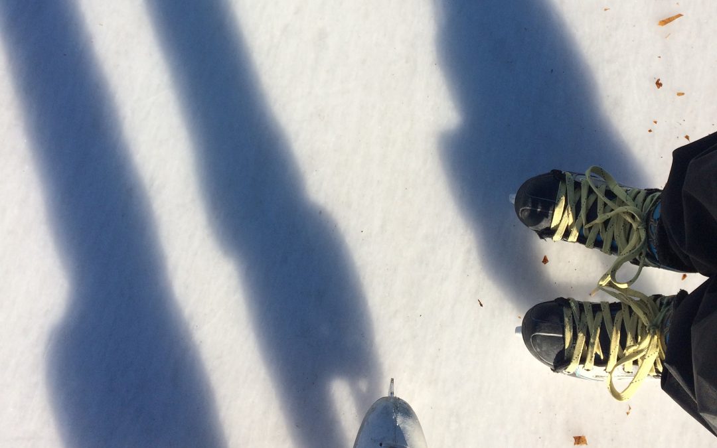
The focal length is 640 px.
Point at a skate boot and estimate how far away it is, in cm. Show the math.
Position in the image: (598, 218)
Edges: (520, 186), (688, 271)
Size in pixels = √((688 − 520)² + (271 − 186)²) = 188 px
Physical size ≈ 23.0 cm
Distance from the camera = focal length × physical size / size in pixels = 640 × 23.0 / 188 = 78.3 cm
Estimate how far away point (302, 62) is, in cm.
87.6
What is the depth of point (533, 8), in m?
0.89
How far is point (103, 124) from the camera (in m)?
0.86
